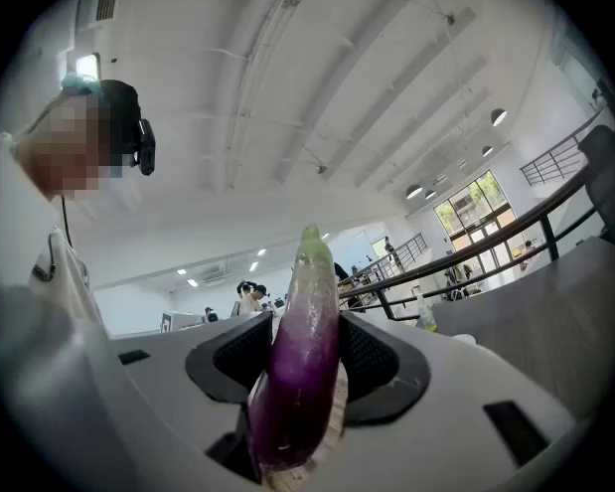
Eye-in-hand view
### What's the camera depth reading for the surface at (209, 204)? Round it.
About 7 feet.

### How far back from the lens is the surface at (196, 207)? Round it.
That's 7 feet.

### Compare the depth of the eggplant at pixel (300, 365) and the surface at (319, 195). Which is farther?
The surface at (319, 195) is deeper.

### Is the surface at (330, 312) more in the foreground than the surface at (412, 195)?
yes

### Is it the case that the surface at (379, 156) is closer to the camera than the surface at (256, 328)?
no

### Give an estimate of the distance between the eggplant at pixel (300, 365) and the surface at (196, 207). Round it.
That's roughly 9 feet.

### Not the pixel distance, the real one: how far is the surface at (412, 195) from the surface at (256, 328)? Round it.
Straight line: 15 feet.

